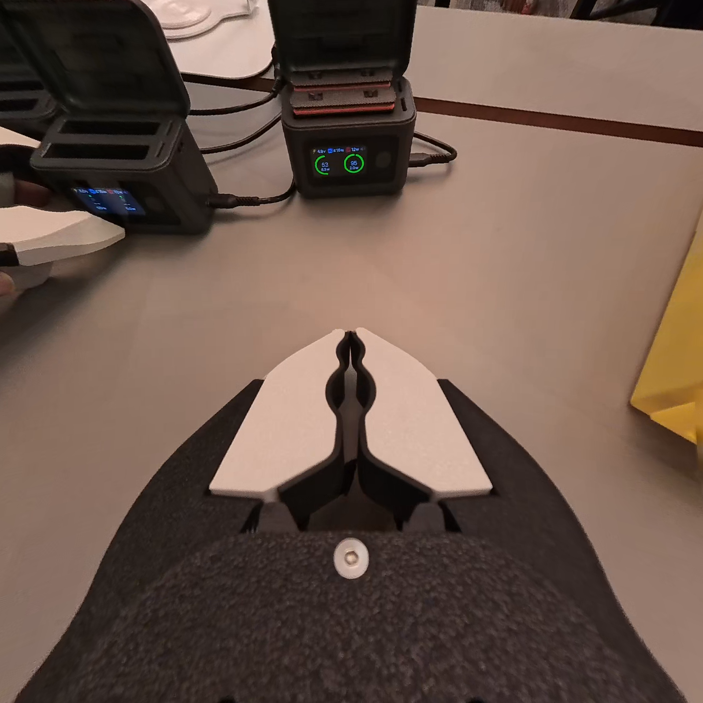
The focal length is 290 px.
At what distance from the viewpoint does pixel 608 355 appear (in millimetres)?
160

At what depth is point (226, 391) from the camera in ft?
0.515

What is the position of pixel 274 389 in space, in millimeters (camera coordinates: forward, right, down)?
(92, -24, 12)

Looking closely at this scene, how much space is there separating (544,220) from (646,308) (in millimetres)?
79

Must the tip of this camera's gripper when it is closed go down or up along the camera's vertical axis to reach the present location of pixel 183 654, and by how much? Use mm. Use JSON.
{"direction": "down", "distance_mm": 49}

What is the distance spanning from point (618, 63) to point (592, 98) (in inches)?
2.48

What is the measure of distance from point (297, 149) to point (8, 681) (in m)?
0.271

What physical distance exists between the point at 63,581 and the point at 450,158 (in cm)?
31.6

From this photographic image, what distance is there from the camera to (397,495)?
0.225 feet

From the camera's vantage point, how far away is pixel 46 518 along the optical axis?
135mm

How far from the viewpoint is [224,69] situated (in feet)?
0.868

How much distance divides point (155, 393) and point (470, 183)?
243 millimetres

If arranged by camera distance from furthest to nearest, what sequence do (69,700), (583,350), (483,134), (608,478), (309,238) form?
1. (483,134)
2. (309,238)
3. (583,350)
4. (608,478)
5. (69,700)

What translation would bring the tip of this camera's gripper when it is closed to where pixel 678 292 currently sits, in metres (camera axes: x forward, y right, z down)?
(0.020, 0.182, -0.024)

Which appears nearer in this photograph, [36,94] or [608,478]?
[608,478]

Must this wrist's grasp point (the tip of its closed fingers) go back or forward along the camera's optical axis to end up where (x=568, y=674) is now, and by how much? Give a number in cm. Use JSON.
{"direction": "back", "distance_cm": 10.6}

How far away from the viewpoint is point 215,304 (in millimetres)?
177

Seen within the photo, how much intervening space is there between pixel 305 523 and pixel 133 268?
185 millimetres

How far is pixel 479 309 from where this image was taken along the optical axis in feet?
0.567

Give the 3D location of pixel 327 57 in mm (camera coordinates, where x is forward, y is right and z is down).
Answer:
(174, -14, -173)

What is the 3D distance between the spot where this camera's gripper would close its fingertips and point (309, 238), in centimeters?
8.8

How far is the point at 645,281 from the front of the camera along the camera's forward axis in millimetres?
177

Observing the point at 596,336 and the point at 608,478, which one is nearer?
the point at 608,478

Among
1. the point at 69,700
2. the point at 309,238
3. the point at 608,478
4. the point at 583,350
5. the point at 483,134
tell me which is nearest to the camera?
the point at 69,700

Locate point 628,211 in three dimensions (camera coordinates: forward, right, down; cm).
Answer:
(19.8, 18.6, -9.4)

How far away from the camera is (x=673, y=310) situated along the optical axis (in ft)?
0.520
